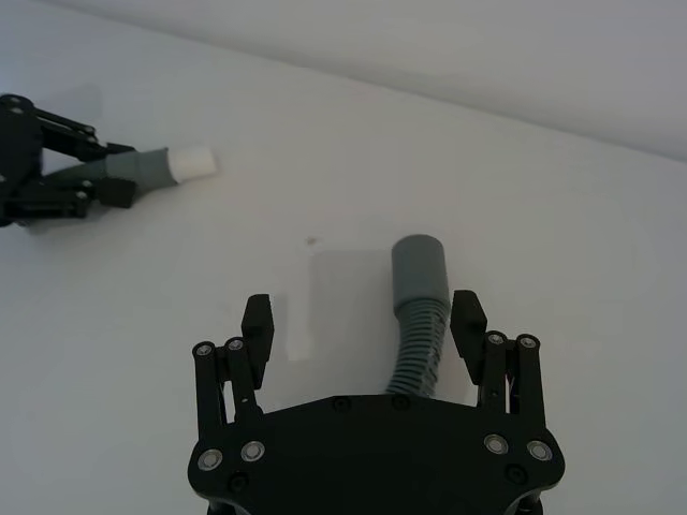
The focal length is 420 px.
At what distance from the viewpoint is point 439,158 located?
266mm

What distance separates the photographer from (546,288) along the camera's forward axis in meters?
0.211

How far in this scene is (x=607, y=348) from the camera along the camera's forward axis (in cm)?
19.2

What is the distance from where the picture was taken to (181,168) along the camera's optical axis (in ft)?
0.873

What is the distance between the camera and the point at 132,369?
20.2 cm

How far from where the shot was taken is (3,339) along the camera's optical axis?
0.223m

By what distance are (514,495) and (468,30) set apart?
28.3 centimetres

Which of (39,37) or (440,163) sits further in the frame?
(39,37)

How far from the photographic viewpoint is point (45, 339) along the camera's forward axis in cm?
22.1

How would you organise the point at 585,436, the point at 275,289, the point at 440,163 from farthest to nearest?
the point at 440,163
the point at 275,289
the point at 585,436

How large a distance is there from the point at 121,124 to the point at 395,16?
0.225 m

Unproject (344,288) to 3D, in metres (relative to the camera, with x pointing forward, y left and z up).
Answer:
(0.221, 0.001, -0.016)

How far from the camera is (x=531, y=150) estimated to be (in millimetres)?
265

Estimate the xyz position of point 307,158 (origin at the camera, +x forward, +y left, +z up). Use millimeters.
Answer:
(276, 25, 65)

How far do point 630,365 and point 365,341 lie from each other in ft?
0.392

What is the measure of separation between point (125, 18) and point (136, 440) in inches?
19.15

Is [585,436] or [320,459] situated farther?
[585,436]

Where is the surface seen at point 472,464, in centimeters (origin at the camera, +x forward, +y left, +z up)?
(10.0, -3.0, -4.9)

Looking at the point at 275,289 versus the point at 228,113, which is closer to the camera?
the point at 275,289

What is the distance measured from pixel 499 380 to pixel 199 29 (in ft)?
1.458

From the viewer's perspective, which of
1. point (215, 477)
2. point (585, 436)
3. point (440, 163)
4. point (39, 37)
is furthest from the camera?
point (39, 37)

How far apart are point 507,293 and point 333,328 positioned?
8.8 centimetres

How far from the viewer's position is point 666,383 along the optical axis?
0.182 m
